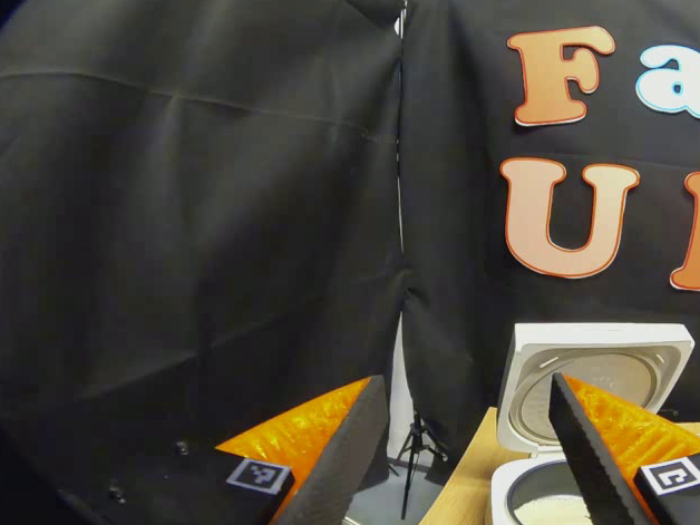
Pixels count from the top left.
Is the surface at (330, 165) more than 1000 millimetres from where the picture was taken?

no

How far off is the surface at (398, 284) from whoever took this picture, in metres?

approx. 0.963 metres

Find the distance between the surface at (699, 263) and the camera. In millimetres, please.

approx. 483 millimetres

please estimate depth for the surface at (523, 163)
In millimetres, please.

approx. 708 millimetres

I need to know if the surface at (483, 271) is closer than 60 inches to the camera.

yes

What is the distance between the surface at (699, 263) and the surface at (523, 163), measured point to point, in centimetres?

approx. 49.3 centimetres

